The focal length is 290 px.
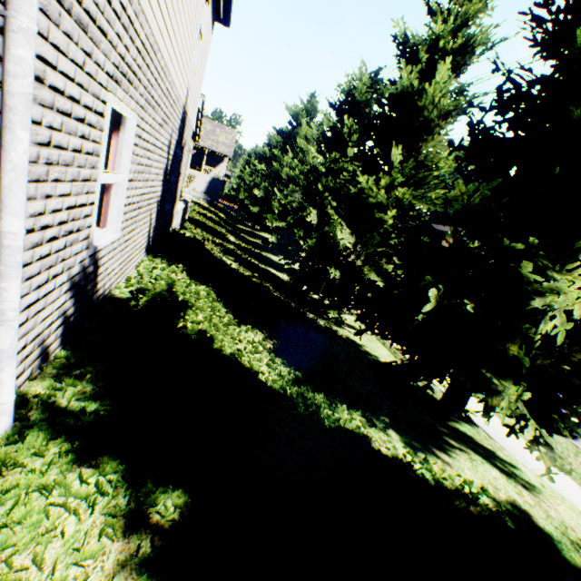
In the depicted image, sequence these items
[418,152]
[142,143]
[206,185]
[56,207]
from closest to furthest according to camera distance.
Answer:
[56,207] → [142,143] → [418,152] → [206,185]

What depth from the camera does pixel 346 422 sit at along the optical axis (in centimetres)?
409

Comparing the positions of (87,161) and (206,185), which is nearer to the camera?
(87,161)

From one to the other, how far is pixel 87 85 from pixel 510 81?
664 centimetres

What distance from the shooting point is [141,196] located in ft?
15.8

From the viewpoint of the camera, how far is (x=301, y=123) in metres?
23.2

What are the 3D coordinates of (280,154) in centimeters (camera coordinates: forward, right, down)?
(2286, -82, -1068)

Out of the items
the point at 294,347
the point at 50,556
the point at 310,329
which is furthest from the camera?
the point at 310,329

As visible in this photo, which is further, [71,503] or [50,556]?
[71,503]

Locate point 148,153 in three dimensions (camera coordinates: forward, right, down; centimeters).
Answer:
(465, -227, -219)

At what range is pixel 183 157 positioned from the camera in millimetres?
9055

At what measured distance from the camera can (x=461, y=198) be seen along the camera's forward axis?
12.7 ft

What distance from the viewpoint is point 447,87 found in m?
8.06

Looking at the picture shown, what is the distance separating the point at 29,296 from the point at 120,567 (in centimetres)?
189

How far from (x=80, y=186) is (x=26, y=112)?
1192mm

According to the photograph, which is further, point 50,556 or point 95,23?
point 95,23

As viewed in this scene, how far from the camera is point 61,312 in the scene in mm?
2773

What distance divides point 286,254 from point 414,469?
12817 mm

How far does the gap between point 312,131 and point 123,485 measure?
21620 mm

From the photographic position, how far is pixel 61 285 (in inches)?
104

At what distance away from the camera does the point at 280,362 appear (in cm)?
499

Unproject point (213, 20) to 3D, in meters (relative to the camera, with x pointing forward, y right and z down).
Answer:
(8.66, -2.29, -8.05)

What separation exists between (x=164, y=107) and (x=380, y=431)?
632 cm
